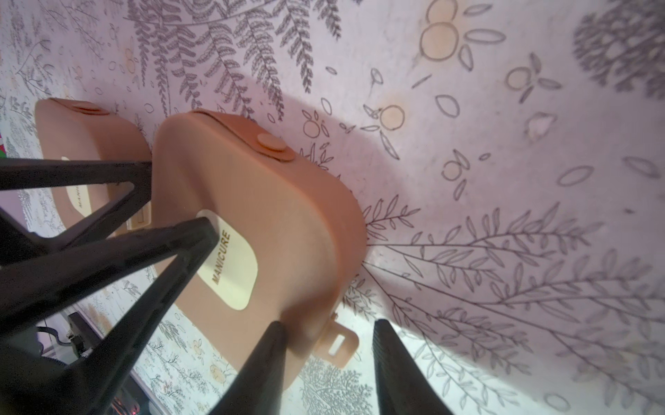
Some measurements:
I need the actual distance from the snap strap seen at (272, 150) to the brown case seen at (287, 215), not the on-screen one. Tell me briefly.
About 2.7 cm, straight-line.
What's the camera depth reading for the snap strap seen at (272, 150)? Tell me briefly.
About 9.2 cm.
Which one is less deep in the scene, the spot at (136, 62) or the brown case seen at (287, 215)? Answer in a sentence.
The brown case seen at (287, 215) is closest.
